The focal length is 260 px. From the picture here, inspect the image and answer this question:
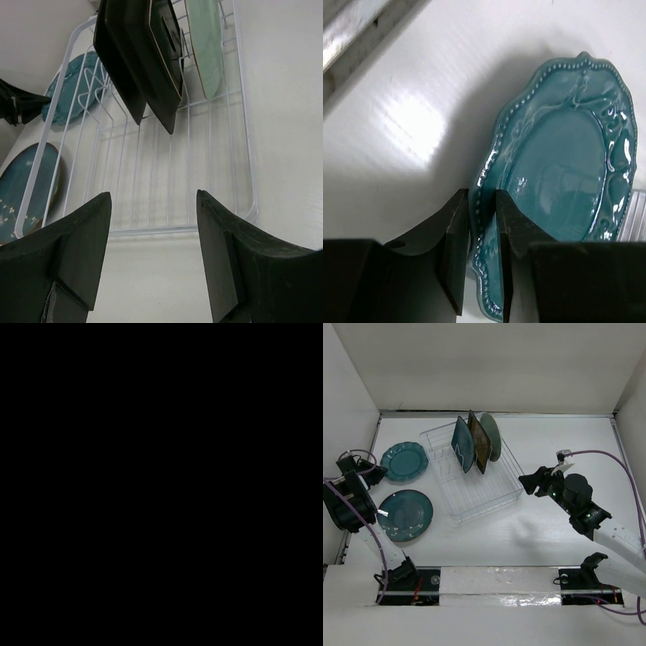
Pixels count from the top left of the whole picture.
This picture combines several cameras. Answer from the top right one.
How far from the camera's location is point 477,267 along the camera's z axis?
0.449 feet

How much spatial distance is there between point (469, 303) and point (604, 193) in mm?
141

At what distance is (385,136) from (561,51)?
0.133 m

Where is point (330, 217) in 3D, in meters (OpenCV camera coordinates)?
(-0.062, 0.022, 0.106)

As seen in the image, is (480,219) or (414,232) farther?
(480,219)

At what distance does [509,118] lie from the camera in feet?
0.430

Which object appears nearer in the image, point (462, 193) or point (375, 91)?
point (375, 91)

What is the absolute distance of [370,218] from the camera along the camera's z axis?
0.117m

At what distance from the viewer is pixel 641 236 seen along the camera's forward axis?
0.350 m

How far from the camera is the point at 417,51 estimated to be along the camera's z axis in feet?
0.386

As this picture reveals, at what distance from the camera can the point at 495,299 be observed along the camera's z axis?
0.150 m

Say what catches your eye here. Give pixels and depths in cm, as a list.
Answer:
- scalloped teal plate [564, 162]: 18.4 cm

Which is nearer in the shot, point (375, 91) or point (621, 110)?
point (375, 91)

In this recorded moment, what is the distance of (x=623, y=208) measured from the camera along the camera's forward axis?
0.757ft

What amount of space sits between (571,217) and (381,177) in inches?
5.77

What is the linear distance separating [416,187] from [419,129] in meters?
0.028

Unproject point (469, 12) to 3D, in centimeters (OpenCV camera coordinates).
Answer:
(-0.7, -7.3, 13.1)

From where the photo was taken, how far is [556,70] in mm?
147
